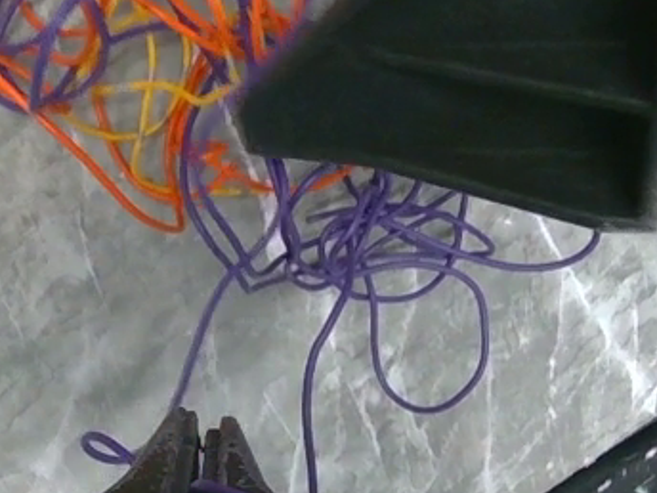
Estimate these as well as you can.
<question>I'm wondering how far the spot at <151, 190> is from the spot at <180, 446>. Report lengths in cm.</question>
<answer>11.1 cm</answer>
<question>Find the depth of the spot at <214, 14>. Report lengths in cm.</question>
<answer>Estimated at 22.3 cm.</answer>
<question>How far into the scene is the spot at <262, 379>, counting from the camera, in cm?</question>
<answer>The camera is 23.1 cm from the spot at <262, 379>.</answer>
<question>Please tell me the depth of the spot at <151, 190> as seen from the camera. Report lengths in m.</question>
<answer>Looks like 0.217 m.</answer>
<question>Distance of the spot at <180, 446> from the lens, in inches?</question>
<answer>Roughly 4.7 in.</answer>
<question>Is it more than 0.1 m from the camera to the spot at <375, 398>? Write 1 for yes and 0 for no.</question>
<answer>1</answer>
